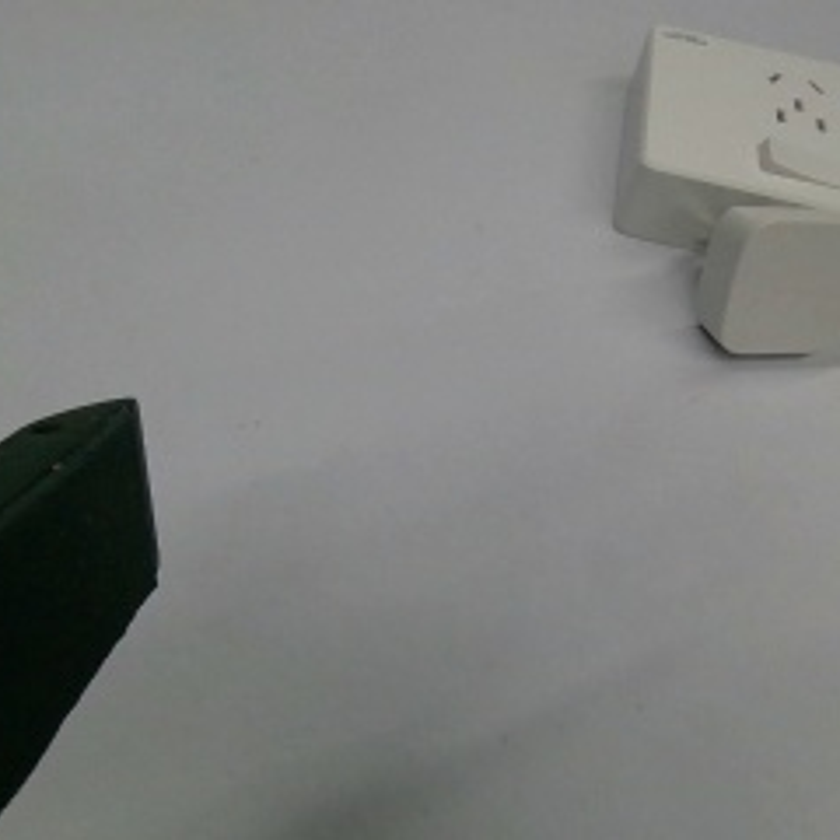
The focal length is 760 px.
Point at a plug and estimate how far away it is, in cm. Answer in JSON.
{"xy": [789, 253], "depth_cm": 18.4}
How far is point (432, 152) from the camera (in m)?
0.24
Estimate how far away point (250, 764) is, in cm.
13.1
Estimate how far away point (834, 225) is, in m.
0.18
